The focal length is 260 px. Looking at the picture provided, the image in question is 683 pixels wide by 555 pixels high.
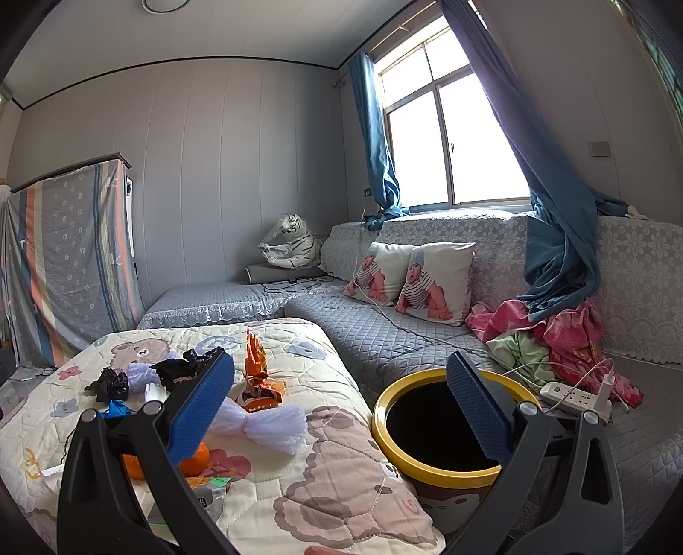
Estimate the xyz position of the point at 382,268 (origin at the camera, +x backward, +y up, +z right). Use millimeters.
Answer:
(-1441, 50, 229)

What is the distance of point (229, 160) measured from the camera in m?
2.223

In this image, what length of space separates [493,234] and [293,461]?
1.200 metres

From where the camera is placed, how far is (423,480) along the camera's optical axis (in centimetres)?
22.0

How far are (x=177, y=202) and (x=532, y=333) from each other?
2.680 m

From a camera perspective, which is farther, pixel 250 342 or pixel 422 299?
pixel 422 299

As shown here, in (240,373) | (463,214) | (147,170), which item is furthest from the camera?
(147,170)

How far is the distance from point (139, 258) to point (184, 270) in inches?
19.36

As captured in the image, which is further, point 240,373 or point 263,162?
point 263,162

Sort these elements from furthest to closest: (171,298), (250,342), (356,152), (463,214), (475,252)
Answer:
(356,152), (171,298), (463,214), (475,252), (250,342)

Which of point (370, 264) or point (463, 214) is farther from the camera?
point (370, 264)

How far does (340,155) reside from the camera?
2.751 m

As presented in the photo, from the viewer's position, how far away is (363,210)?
8.299ft

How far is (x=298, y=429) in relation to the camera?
0.800 feet

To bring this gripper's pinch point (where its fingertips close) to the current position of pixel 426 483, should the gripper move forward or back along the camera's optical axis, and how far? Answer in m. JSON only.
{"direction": "forward", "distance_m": 0.089}

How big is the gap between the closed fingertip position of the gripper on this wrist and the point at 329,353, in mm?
451

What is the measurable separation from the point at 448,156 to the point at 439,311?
128.1cm

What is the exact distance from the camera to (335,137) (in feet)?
8.847

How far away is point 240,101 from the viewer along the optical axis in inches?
85.24

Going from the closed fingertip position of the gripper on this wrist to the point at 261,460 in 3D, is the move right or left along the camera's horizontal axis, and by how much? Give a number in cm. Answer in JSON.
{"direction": "left", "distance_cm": 8.6}

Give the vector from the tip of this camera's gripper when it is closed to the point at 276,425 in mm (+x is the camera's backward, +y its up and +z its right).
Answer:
(-117, -124, -71)

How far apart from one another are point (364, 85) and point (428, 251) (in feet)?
5.981

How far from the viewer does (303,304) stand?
140.7 centimetres

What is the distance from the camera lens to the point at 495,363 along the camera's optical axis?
2.048 ft

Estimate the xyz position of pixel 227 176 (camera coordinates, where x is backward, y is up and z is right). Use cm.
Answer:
(-224.0, 97.1, -110.2)

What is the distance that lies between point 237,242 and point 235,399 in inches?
88.60

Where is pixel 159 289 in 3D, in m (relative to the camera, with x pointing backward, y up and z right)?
(-2.053, -0.116, -1.715)
